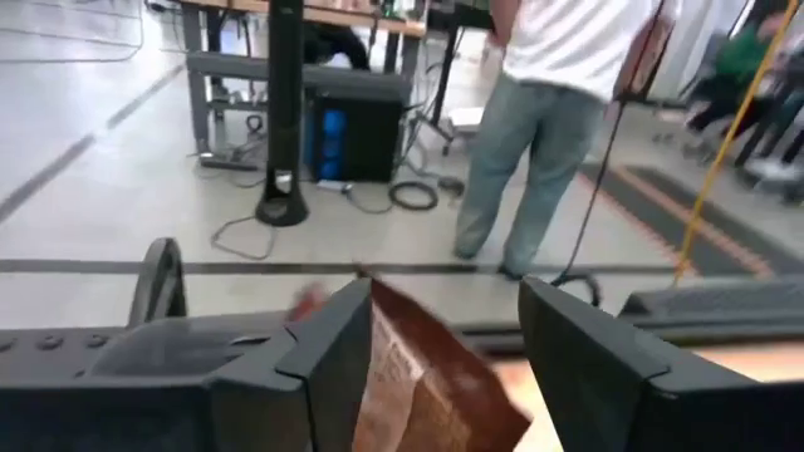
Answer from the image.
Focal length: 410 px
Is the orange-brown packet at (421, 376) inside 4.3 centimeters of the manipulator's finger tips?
Yep

